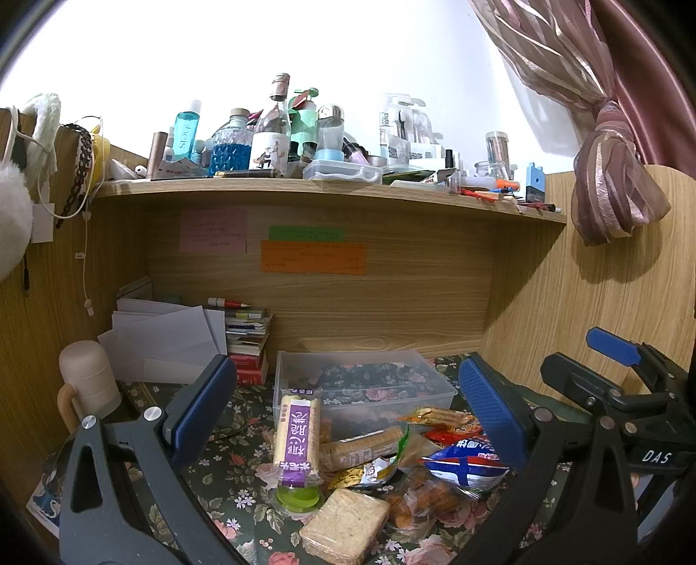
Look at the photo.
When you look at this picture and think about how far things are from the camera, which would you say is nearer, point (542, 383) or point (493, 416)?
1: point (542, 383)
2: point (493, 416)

2

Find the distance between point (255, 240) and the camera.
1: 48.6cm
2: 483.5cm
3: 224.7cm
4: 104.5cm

1

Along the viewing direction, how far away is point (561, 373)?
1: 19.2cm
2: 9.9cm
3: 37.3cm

2

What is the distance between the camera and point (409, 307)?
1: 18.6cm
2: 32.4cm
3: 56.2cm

3

